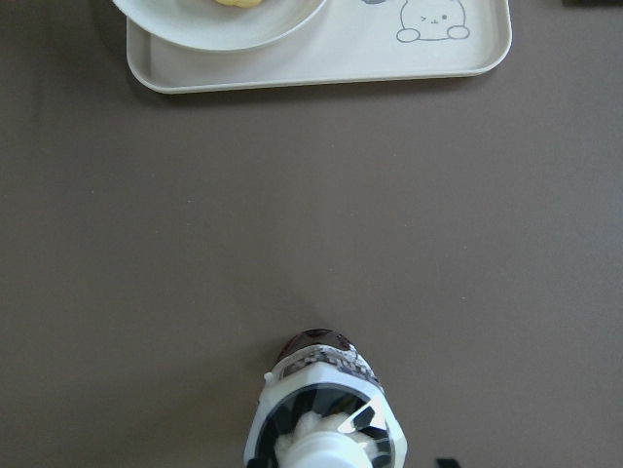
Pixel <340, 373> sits 17 cm from the camera.
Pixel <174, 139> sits 36 cm from the camera.
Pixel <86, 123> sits 36 cm from the camera.
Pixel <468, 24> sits 37 cm from the camera.
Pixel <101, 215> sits 35 cm from the camera.
